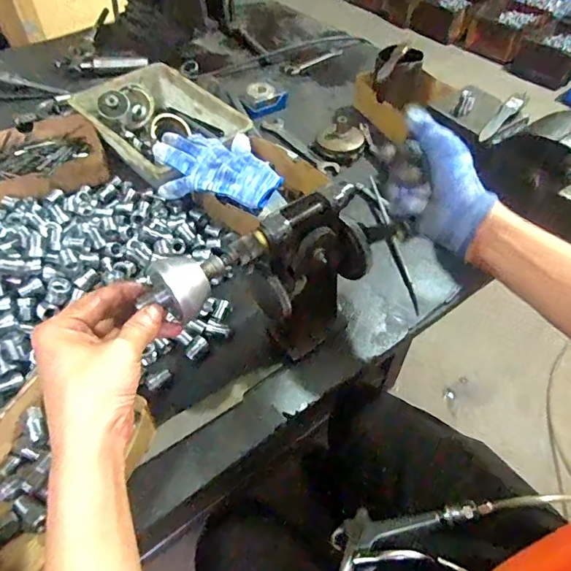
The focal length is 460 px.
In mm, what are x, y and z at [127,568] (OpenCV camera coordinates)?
(-86, 153, 247)

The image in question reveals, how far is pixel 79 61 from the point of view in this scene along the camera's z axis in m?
0.881

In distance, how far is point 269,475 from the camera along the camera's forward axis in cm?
58.4

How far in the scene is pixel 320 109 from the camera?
816 mm

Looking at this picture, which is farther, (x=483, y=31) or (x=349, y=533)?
(x=483, y=31)

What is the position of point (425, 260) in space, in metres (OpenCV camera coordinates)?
(0.185, -0.033, 0.602)

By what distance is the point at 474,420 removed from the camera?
1093 millimetres

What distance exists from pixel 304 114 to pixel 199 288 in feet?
1.836

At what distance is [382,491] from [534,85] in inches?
92.66

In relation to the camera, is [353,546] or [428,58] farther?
[428,58]

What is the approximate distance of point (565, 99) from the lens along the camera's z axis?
84.91 inches

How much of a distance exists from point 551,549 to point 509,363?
35.10 inches

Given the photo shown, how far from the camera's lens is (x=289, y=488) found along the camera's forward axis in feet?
1.882

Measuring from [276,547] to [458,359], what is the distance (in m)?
0.766

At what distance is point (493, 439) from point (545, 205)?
69.0 cm

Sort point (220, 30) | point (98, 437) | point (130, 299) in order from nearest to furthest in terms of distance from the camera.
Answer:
point (98, 437)
point (130, 299)
point (220, 30)

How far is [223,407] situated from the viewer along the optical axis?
0.459m

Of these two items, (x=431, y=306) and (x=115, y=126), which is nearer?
(x=431, y=306)

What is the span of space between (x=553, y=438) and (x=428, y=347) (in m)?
0.336

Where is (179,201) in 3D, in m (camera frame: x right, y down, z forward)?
(-0.148, -0.117, 0.636)

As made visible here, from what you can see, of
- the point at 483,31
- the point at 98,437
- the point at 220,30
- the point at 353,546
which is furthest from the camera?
the point at 483,31

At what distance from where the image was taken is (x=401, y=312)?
0.549 meters

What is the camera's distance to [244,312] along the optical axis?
0.522 meters
